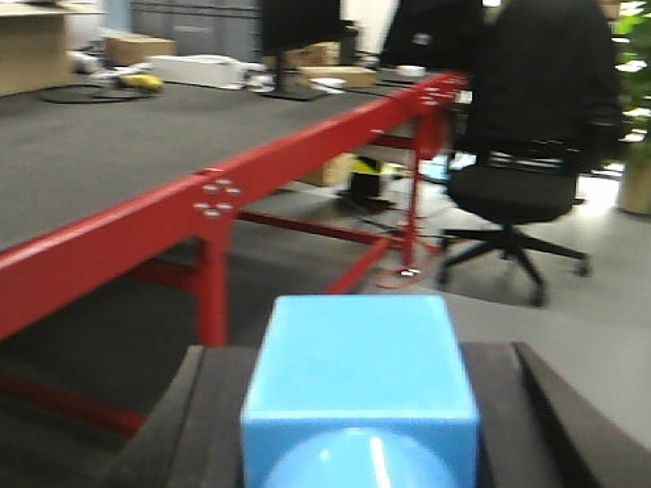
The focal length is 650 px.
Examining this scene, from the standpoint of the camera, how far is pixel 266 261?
8.555 feet

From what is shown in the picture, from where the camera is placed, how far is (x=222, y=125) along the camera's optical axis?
1.604m

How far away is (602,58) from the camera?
2.292 metres

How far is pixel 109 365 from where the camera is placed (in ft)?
6.552

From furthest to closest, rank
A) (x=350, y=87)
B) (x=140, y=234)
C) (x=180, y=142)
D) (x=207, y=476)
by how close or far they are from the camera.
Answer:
(x=350, y=87), (x=180, y=142), (x=140, y=234), (x=207, y=476)

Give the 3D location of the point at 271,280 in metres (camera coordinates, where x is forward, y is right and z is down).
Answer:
(2.445, -0.199, 0.137)

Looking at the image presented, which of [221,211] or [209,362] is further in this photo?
[221,211]

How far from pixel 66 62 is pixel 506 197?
4.810ft

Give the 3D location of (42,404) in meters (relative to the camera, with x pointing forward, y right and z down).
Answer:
(1.707, -0.708, 0.402)

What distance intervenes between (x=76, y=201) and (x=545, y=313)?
5.558 feet

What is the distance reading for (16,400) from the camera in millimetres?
1846

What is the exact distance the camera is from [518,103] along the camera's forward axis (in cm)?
242.9

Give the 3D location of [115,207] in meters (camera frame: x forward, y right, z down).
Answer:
(1.070, -0.338, -0.060)

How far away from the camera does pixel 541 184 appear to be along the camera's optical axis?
2307 mm

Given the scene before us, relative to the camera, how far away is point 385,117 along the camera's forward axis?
1955 mm

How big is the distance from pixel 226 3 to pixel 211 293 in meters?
1.450

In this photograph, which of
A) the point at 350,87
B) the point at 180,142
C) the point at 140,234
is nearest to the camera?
the point at 140,234

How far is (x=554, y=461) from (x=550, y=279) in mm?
2561

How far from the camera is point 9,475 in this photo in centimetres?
160.2

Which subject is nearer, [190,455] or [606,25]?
[190,455]

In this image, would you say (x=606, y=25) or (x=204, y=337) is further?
(x=606, y=25)

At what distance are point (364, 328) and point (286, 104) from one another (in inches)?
71.53

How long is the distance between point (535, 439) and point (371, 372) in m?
0.024
